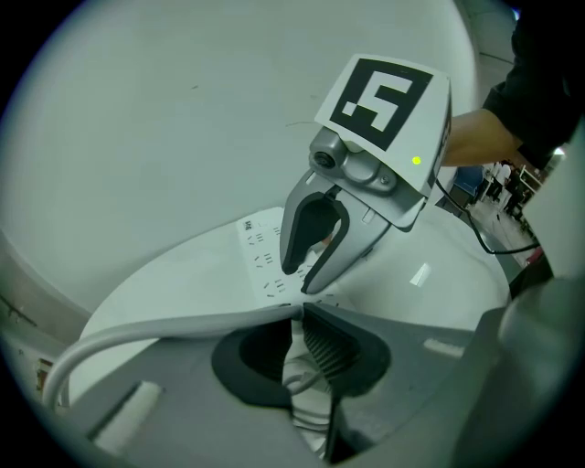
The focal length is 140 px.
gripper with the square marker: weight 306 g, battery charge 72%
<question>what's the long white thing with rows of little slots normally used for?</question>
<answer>plugging in electrical devices</answer>
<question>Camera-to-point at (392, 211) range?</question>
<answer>~10.5 centimetres.</answer>
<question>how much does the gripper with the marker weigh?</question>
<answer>306 g</answer>
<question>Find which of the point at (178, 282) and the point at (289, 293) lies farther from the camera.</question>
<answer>The point at (178, 282).</answer>
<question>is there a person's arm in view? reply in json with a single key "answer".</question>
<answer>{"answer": "yes"}</answer>
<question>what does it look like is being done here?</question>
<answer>handling a cable near a power strip</answer>
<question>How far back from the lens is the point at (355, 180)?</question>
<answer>~11.0 centimetres.</answer>
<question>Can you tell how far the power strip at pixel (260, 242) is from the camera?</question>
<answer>~19.5 centimetres.</answer>
